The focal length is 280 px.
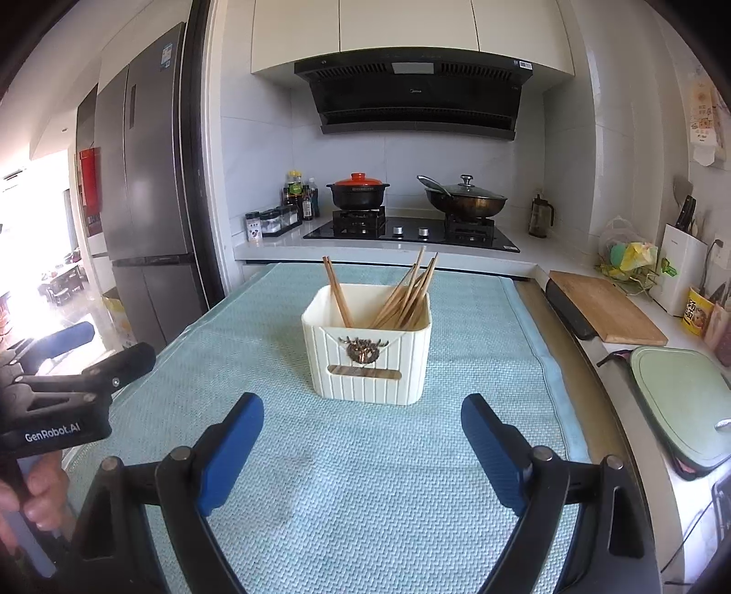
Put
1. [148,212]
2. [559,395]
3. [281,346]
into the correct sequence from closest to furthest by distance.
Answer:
[559,395] → [281,346] → [148,212]

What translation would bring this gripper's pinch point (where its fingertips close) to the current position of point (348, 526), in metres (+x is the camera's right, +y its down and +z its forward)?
(-0.014, 0.181, 0.103)

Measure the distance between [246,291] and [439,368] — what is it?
1.829ft

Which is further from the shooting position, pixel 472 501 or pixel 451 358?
pixel 451 358

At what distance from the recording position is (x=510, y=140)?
0.94 metres

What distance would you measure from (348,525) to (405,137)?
1405mm

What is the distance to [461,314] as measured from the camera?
60.0cm

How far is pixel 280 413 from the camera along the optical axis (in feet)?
1.24

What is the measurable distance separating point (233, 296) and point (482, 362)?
24.96 inches

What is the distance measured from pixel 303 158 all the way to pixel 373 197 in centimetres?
55.3

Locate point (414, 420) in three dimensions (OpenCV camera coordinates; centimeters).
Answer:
(7.2, 14.0, 35.6)

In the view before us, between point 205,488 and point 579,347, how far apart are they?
0.65 metres

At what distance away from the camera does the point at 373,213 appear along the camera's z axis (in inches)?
41.86

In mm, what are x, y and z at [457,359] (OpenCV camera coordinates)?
(169, 75, 468)

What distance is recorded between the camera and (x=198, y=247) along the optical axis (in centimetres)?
90.5

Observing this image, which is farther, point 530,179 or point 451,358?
point 530,179

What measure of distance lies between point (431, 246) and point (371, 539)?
79.7 centimetres

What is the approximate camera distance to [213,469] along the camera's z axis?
2.75 inches

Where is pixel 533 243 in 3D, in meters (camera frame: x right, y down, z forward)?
(0.689, -0.290, 0.942)

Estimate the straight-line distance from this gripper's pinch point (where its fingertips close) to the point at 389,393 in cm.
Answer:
25.7

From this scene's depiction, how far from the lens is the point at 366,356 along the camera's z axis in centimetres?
34.3

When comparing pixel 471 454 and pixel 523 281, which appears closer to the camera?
pixel 471 454

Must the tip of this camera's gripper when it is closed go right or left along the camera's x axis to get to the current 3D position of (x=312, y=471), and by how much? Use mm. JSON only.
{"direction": "left", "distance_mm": 58}

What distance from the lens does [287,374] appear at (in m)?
0.45

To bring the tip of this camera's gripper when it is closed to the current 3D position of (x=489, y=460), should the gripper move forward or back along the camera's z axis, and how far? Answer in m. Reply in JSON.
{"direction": "back", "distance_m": 0.041}

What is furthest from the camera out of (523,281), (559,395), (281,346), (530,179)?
(530,179)

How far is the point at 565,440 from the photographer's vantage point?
0.29 m
